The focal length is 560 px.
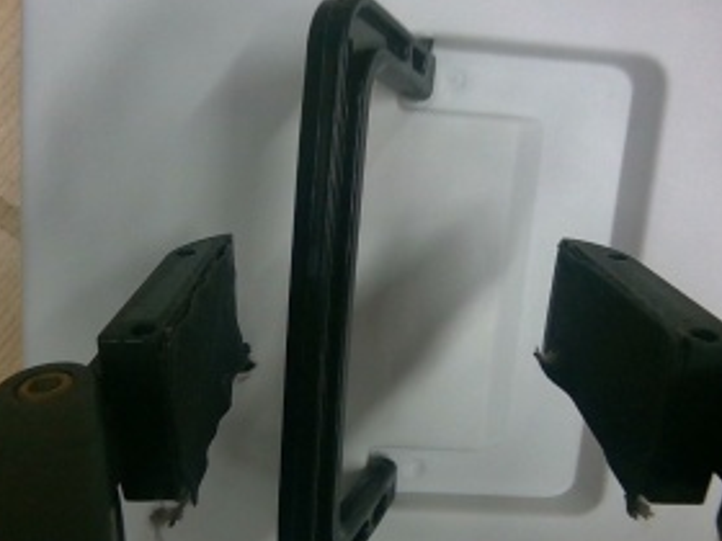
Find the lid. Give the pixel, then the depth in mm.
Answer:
(132, 106), 138 mm

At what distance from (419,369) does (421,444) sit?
0.021 meters

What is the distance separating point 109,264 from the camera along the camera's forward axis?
0.447 feet

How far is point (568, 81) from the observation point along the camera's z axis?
0.142 meters

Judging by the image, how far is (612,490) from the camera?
15.5 centimetres

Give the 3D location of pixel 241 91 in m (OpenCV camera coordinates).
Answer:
(-0.030, -0.045, 0.139)

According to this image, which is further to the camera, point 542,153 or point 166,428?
point 542,153

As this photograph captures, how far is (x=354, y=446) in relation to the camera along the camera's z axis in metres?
0.152

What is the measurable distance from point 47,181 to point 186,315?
0.088 meters

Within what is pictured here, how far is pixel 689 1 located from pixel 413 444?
0.441ft

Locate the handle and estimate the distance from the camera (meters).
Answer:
(326, 271), 0.078 meters

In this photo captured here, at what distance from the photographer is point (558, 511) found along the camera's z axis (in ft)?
0.519

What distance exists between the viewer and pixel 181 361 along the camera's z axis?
0.075 metres

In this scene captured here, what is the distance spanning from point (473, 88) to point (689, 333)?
3.51 inches

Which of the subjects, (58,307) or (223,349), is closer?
(223,349)

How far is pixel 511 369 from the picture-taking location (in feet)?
0.489

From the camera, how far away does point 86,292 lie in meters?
0.138

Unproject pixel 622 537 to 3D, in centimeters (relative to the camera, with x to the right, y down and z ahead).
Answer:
(7.3, 7.4, 15.8)

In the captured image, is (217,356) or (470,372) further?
(470,372)
